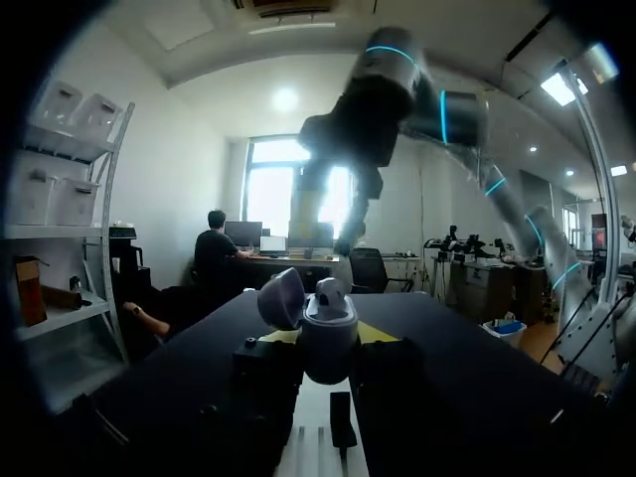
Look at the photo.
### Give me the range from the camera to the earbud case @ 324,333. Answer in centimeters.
8.5 centimeters.

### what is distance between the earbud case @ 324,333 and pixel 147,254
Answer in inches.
87.6 inches.

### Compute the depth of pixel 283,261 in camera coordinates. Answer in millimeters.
2183 millimeters.

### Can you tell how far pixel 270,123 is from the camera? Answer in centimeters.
260.4 centimeters.

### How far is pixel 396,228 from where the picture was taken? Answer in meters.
2.927 meters.

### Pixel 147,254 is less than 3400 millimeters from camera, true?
Yes.

